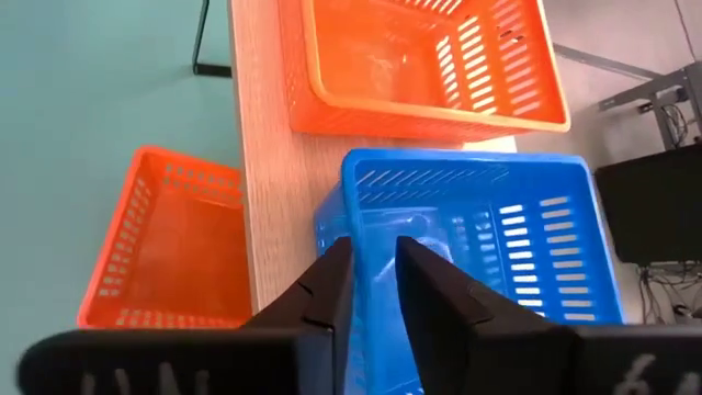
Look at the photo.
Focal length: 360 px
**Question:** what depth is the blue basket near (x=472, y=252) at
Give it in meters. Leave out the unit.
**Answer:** 0.204

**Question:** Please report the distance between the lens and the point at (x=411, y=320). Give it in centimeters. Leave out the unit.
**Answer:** 9.5

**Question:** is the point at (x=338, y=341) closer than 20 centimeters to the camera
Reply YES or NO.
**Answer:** YES

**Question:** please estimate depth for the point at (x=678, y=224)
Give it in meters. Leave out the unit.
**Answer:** 1.890

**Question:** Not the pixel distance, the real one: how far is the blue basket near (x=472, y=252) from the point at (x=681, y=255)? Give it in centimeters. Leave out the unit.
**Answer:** 244.3

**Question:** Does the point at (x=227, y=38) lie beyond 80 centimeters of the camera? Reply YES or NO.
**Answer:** NO

